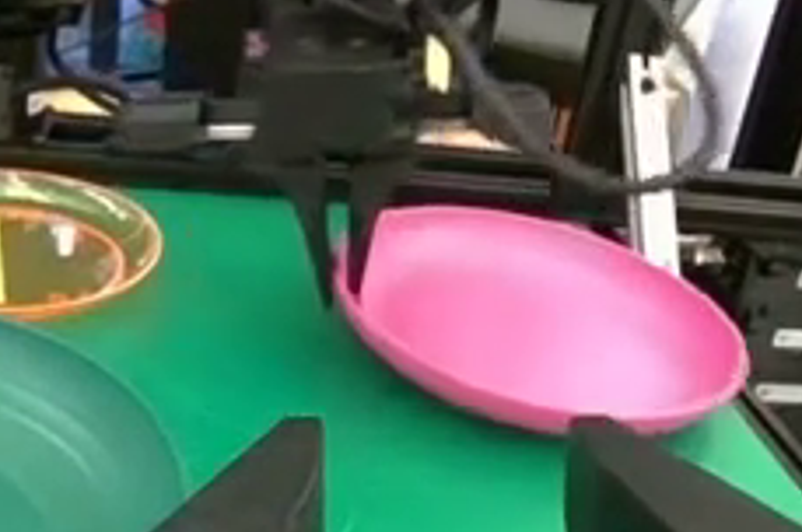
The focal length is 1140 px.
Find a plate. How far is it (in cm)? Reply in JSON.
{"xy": [537, 327], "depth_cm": 56.2}
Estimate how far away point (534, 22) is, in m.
0.895
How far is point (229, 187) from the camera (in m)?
0.660
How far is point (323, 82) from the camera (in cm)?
45.5
